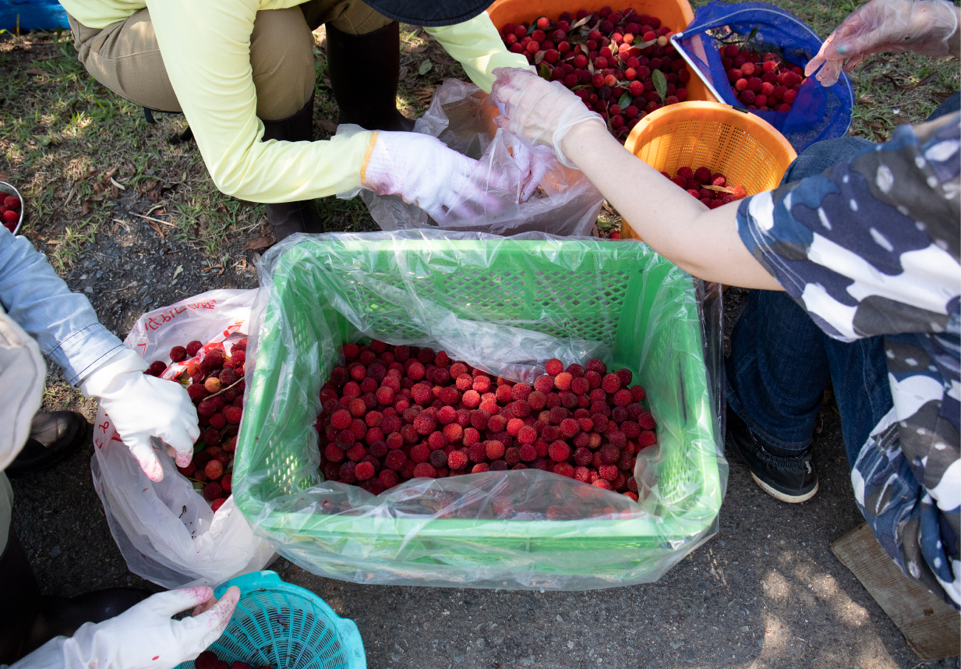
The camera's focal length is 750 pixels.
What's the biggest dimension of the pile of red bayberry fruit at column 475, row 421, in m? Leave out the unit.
0.416
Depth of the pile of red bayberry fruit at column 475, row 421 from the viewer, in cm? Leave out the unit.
93.4
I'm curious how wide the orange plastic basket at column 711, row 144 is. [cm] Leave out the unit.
23.4
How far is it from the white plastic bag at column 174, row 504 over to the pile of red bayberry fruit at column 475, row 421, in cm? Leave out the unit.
37.3
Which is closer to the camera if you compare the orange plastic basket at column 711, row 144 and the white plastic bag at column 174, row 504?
white plastic bag
